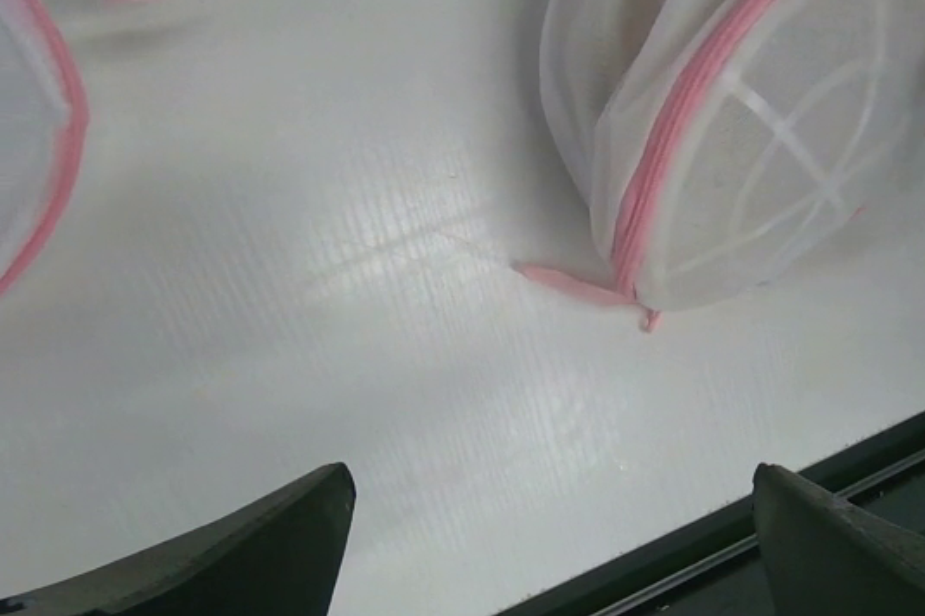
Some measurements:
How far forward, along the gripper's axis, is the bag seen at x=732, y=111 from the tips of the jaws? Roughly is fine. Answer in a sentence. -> Ignoring sideways offset, the bag seen at x=732, y=111 is ahead of the fingertips along the tool axis by 12 cm.
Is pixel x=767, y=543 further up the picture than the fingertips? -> No.
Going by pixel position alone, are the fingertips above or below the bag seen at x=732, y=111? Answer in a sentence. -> The fingertips appear below the bag seen at x=732, y=111 in the photo.
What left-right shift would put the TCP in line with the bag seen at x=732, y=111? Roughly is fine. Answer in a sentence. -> Compared with the fingertips, the bag seen at x=732, y=111 sits off to the side by 6 cm right.
